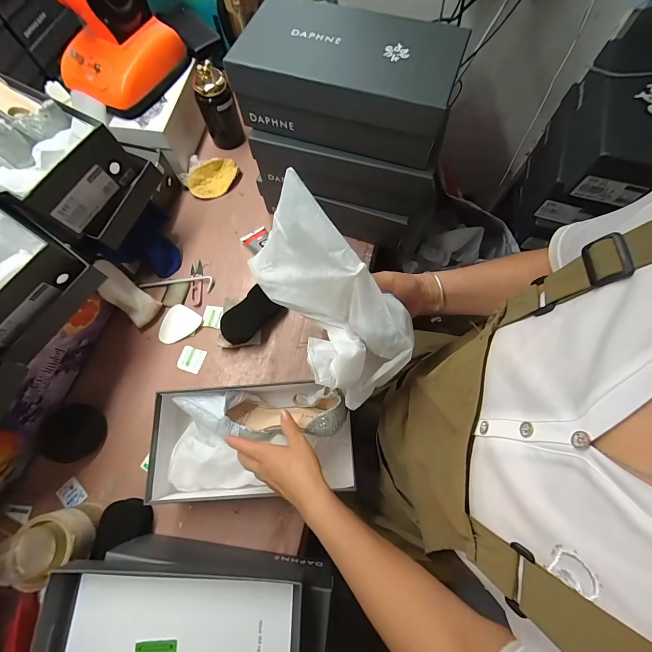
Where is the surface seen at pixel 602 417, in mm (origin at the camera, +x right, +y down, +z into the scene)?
(173, 57, 194)

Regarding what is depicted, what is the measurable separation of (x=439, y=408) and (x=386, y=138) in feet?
1.203

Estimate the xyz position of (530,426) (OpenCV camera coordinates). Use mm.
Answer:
(156, 77, 237)

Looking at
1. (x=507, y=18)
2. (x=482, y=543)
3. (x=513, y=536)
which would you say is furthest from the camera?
(x=507, y=18)

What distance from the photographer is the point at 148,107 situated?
637 millimetres

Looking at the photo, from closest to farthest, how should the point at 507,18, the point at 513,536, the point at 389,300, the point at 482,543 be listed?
the point at 513,536 < the point at 482,543 < the point at 389,300 < the point at 507,18

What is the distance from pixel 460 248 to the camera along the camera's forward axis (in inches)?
29.91

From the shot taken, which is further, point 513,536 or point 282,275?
point 282,275

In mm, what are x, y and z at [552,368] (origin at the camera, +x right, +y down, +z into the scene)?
(171, 32, 233)

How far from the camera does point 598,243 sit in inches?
9.29

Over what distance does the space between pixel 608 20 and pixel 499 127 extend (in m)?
0.264

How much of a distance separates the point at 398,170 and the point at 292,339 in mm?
338

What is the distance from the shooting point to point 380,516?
484 millimetres

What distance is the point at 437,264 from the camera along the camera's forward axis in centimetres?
73.4

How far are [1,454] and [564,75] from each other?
53.23 inches

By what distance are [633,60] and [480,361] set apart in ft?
2.637

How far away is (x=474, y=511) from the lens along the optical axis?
0.260m

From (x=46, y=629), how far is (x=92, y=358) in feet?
1.261

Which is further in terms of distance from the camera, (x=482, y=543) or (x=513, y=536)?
(x=482, y=543)

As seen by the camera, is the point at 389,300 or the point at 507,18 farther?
the point at 507,18

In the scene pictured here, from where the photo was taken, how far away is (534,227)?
2.331 ft

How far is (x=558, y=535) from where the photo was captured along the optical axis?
0.193 meters

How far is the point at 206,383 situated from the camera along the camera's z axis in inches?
22.57
